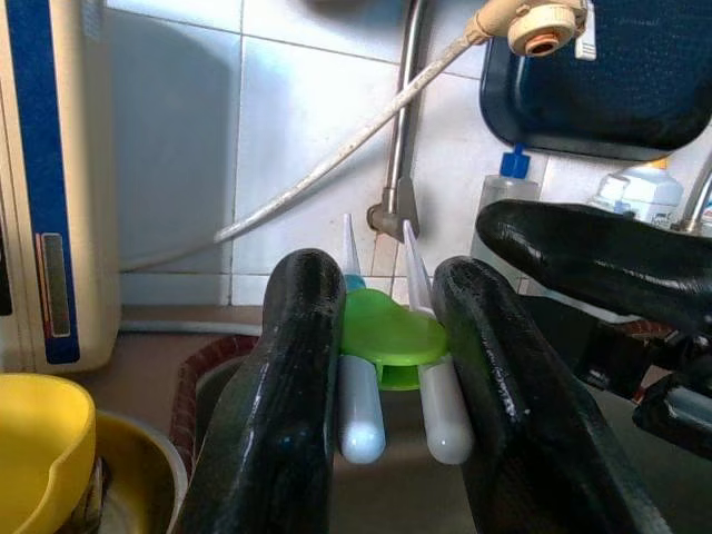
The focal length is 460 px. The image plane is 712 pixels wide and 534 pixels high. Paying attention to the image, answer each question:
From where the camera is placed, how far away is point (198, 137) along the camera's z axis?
440mm

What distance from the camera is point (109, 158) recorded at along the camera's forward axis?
1.053 feet

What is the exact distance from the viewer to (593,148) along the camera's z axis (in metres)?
0.545

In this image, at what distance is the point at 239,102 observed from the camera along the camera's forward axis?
446mm

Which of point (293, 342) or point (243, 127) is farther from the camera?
point (243, 127)

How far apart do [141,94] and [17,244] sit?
0.208 meters

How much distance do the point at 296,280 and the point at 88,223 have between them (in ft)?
0.823

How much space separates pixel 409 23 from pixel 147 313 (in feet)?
1.298

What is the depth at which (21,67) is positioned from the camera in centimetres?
24.2

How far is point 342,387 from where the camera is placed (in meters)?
0.079

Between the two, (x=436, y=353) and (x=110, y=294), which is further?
(x=110, y=294)

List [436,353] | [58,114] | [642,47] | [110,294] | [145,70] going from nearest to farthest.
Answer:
[436,353] → [58,114] → [110,294] → [145,70] → [642,47]

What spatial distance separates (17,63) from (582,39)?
35.8 centimetres

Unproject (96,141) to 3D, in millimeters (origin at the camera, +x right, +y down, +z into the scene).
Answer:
(-163, -77, 276)

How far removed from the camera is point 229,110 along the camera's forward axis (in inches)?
17.49

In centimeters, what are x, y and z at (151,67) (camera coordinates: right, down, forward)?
(-19.2, -18.4, 41.2)

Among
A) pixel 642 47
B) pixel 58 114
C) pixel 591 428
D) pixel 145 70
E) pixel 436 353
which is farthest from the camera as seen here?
pixel 642 47

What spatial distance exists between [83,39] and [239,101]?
7.95 inches

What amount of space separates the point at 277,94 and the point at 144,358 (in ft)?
0.923

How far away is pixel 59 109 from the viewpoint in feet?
0.838

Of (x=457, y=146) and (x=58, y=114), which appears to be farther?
(x=457, y=146)

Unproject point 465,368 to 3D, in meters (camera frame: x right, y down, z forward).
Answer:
(0.018, 0.017, 0.077)

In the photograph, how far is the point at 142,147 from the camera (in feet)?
1.395
